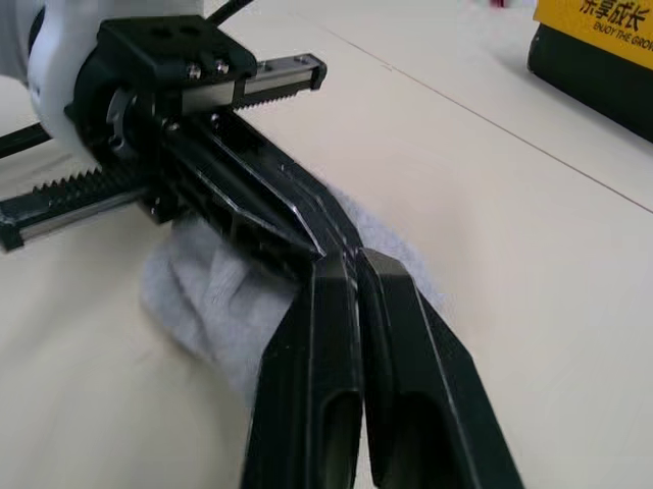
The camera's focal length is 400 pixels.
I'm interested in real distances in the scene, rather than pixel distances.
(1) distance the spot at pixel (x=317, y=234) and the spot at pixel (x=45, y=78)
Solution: 9.0 cm
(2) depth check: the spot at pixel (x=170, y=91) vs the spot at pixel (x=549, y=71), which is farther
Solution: the spot at pixel (x=549, y=71)
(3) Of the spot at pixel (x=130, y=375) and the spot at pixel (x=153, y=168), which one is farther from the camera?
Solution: the spot at pixel (x=130, y=375)
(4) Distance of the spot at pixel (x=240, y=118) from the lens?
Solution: 12.5 cm
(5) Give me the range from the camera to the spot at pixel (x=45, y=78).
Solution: 11.2 cm
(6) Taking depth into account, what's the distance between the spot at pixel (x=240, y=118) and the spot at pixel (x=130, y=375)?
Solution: 9.7 cm
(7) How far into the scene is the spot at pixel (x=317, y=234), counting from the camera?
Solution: 10.1 cm
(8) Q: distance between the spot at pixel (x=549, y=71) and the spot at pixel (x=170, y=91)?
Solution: 40.4 cm
